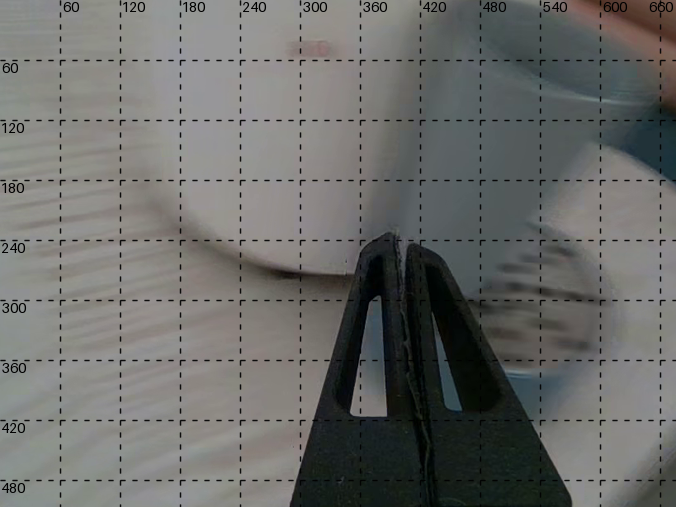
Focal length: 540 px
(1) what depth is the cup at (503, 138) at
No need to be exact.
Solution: 18 centimeters or so.
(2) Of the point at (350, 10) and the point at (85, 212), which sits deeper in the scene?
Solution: Looks like the point at (85, 212).
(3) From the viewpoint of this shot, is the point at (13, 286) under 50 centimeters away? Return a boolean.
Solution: true
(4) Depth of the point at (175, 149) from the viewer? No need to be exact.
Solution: Around 28 centimeters.
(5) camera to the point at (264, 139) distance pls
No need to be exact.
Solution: I'd estimate 24 centimeters.
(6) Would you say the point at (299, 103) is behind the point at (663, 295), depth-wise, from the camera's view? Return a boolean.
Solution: false
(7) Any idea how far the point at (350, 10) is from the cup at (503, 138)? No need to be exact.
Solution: Roughly 7 centimeters in a straight line.
